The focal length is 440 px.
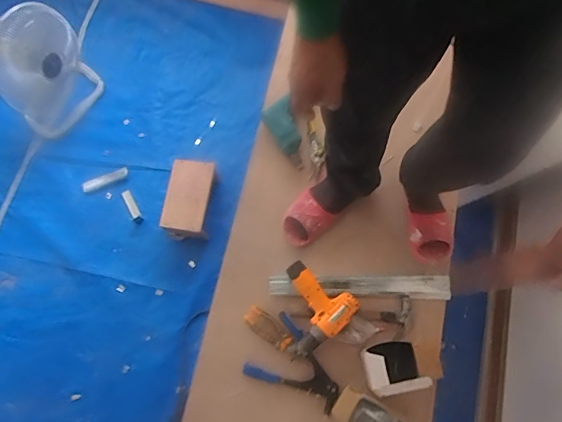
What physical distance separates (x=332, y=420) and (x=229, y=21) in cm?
180.2

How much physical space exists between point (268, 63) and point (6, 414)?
173.9cm

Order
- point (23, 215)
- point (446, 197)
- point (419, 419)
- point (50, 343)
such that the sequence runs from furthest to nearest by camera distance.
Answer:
point (23, 215)
point (50, 343)
point (446, 197)
point (419, 419)

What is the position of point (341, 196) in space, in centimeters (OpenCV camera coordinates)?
(15.9, -3.9, 115.8)

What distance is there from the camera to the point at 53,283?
5.780 feet

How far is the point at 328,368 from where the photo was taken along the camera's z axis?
1.082 metres

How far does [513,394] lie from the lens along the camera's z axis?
1439mm

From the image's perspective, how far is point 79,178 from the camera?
1.925m

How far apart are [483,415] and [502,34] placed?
1.454 m

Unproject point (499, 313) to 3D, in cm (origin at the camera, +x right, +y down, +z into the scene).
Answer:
(82.1, 38.7, 165.8)

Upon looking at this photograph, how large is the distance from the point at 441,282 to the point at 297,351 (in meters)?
0.410

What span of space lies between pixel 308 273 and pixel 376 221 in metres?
0.235

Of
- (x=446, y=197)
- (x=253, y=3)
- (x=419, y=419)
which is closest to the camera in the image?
(x=419, y=419)

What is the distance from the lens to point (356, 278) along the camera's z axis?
1137 millimetres

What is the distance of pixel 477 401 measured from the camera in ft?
5.319

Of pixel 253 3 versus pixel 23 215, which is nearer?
pixel 23 215

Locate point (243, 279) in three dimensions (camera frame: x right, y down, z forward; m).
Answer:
(-0.100, 0.185, 1.185)

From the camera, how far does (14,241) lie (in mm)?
1819

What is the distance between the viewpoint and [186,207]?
5.571 ft

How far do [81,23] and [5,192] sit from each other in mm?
848

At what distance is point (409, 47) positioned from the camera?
2.096 feet

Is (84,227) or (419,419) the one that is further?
(84,227)

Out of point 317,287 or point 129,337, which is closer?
point 317,287
